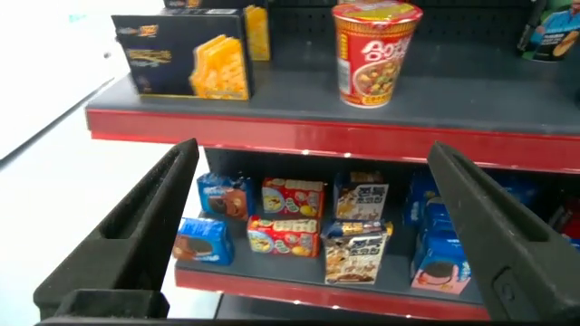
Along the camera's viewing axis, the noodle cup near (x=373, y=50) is 0.309 m out.
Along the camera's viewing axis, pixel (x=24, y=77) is 1.876 m out.
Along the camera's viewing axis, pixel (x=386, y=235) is 0.525 m out.
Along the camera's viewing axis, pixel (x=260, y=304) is 0.885 m out.
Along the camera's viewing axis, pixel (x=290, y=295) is 0.639 m out.
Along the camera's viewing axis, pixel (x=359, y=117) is 0.347 m out.
